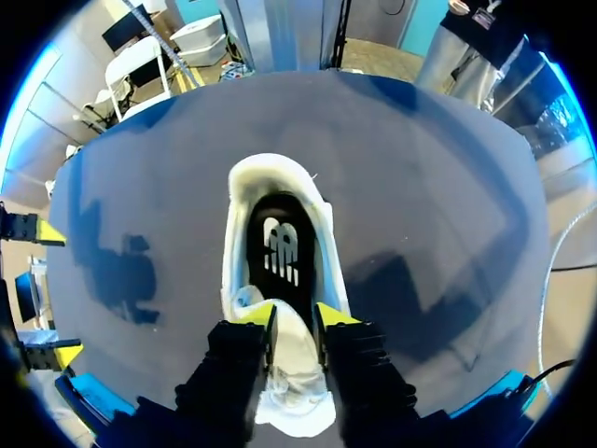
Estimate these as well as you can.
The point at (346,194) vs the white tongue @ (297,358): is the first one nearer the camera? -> No
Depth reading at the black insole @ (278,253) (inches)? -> Around 6.7 in
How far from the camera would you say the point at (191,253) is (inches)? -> Around 8.4 in
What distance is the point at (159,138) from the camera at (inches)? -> Around 9.5 in
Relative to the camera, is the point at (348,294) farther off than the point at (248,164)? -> Yes
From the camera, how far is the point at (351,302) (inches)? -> Around 7.8 in
